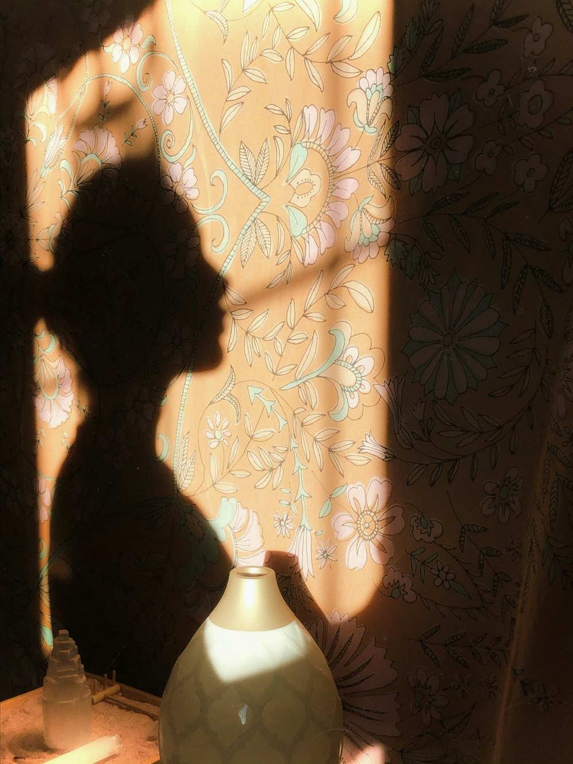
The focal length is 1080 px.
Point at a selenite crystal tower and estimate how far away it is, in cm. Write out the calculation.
Location: (66, 697)
Edge pixels: (63, 630), (67, 749)
Apparent size = sqrt((67 - 63)**2 + (749 - 630)**2) = 119 px
True size ~ 9.8 cm
Depth = focal length * true size / apparent size = 1080 * 9.8 / 119 = 88.9 cm
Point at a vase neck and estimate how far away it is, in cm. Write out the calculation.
Location: (252, 602)
Edge pixels: (217, 605), (283, 600)
Apparent size = sqrt((283 - 217)**2 + (605 - 600)**2) = 66 px
True size ~ 5.0 cm
Depth = focal length * true size / apparent size = 1080 * 5.0 / 66 = 81.8 cm
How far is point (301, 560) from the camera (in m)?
0.892
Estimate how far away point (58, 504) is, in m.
1.072
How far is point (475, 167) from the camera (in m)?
0.796
